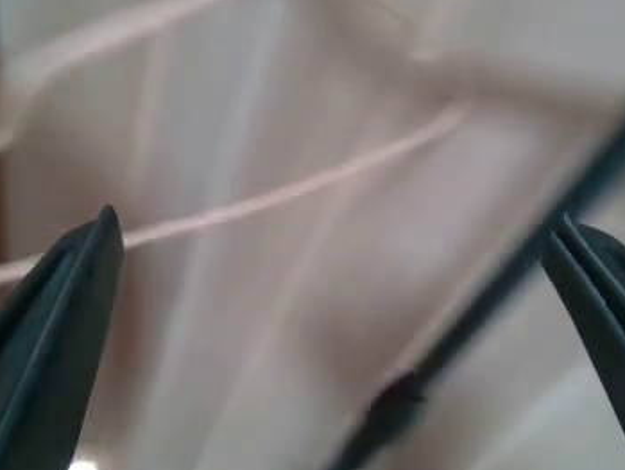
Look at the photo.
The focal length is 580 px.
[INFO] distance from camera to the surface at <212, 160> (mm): 489
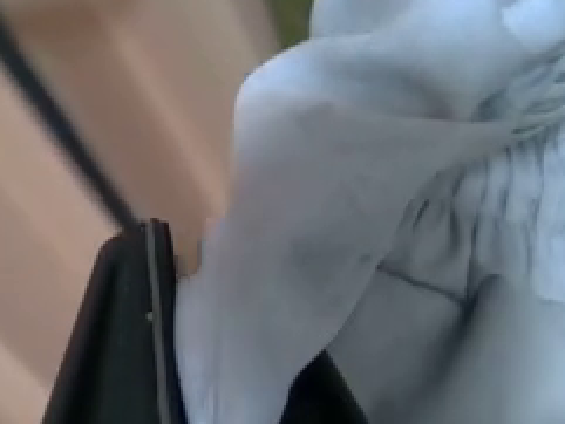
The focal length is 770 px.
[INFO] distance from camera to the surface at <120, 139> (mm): 700
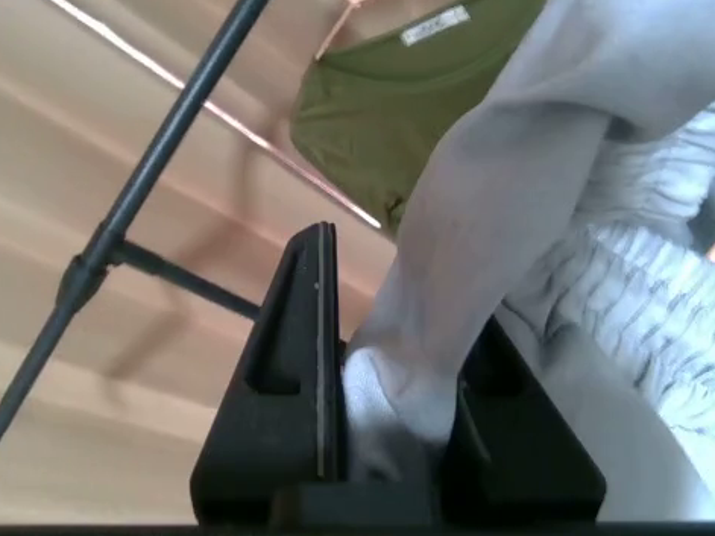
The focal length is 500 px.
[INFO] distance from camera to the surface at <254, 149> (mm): 607
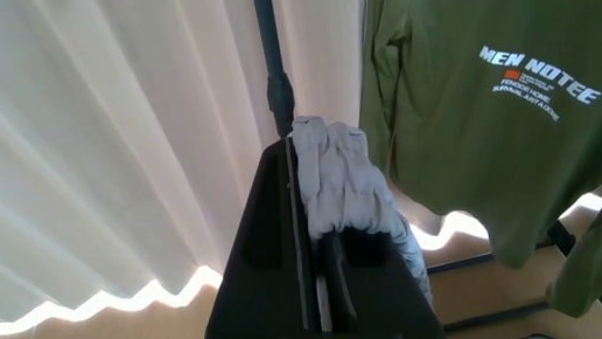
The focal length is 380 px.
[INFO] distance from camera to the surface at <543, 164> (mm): 538
